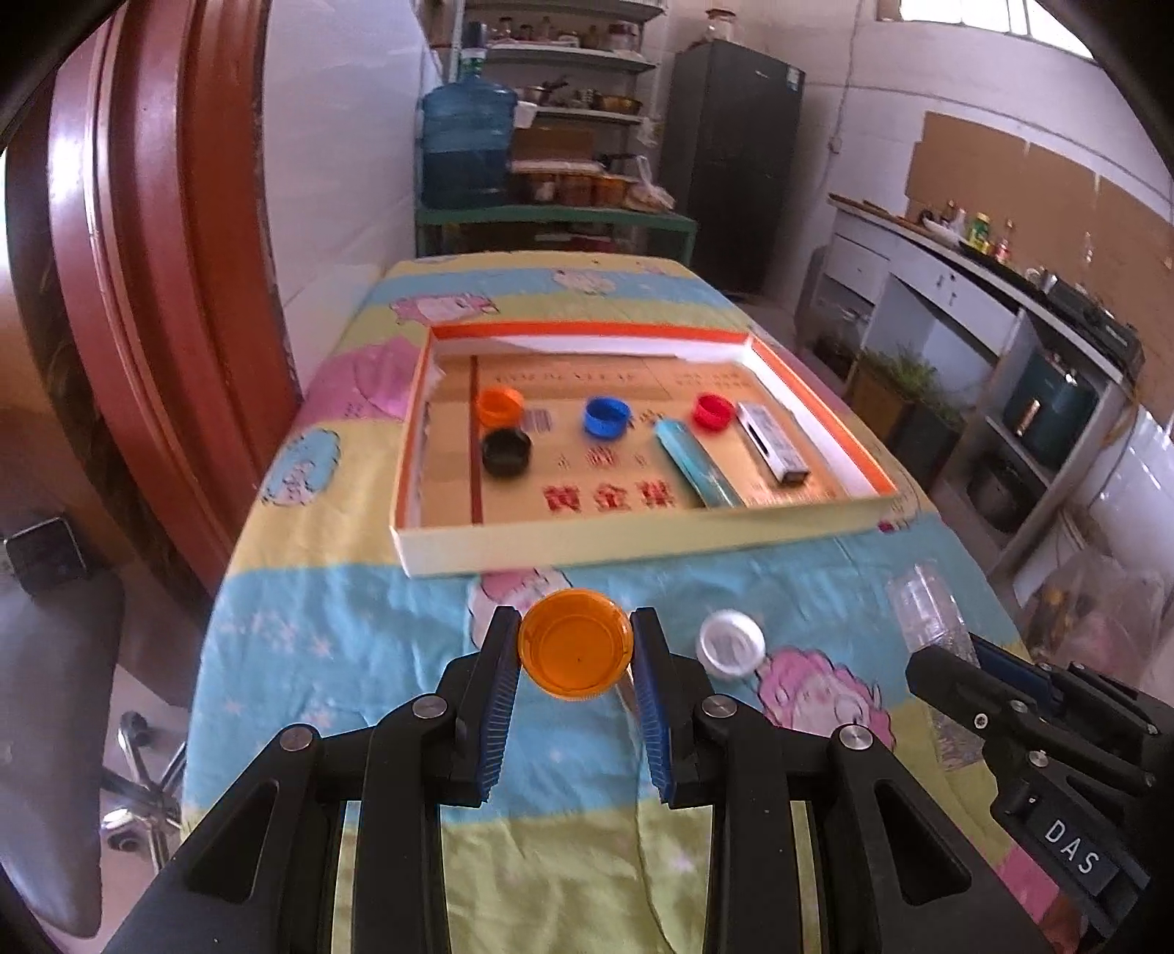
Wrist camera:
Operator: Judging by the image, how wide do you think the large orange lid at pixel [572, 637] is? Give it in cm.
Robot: 3 cm
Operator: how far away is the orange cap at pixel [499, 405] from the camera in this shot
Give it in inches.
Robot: 12 in
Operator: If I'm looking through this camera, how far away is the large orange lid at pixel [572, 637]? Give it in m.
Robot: 0.12 m
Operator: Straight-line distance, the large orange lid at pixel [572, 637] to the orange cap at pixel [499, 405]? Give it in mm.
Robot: 211 mm
